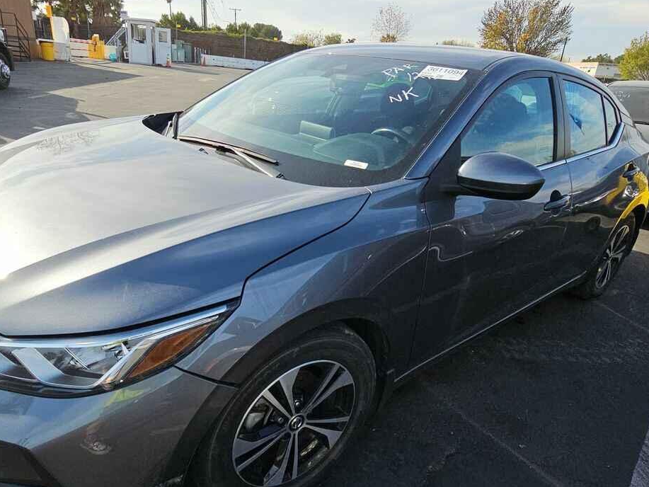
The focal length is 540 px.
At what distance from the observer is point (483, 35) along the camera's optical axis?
42.5 meters

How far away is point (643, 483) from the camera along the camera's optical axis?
240 centimetres

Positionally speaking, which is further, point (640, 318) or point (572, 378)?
point (640, 318)

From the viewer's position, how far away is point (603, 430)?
2.73 metres

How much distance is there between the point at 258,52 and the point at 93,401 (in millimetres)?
53381

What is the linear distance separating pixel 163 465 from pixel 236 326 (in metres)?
0.45

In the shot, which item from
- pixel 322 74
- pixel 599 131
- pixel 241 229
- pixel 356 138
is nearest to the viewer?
pixel 241 229

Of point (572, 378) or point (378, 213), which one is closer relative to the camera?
point (378, 213)

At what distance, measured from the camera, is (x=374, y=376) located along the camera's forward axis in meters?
2.18

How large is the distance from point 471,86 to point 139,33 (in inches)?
1365

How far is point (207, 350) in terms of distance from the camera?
1.52m

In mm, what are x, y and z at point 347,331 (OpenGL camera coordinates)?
(83, -328, -1989)

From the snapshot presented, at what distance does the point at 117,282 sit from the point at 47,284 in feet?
0.63

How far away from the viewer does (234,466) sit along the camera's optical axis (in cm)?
176

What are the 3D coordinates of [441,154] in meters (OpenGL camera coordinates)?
(0.48, 0.36, -2.28)

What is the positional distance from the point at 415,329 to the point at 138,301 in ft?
4.02

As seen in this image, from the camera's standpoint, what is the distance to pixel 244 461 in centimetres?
179

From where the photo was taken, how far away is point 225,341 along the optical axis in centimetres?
155

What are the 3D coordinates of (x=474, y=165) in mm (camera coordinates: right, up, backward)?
(584, 302, -2170)

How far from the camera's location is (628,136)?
4067mm

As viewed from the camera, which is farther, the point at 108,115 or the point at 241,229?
the point at 108,115

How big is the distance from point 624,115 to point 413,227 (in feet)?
9.64

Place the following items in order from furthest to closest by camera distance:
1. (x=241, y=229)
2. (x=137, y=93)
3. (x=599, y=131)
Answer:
1. (x=137, y=93)
2. (x=599, y=131)
3. (x=241, y=229)
